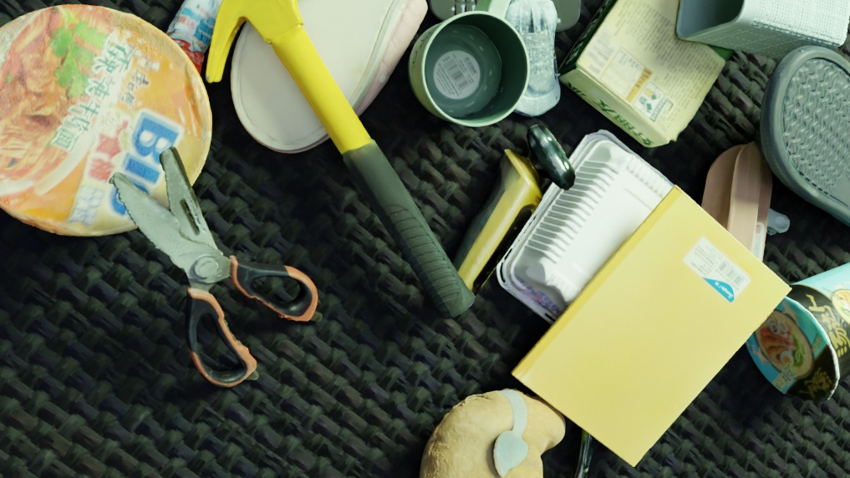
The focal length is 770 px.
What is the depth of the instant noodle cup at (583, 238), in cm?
67.3
